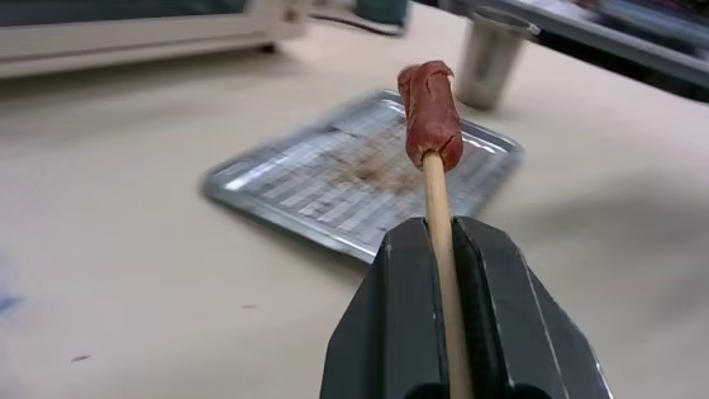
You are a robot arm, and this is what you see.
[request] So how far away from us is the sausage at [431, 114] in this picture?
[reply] 14.3 centimeters
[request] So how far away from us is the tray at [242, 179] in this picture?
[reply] 29.0 centimeters
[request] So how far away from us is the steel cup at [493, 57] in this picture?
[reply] 47.8 centimeters
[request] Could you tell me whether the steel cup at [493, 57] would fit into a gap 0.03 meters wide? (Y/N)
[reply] N
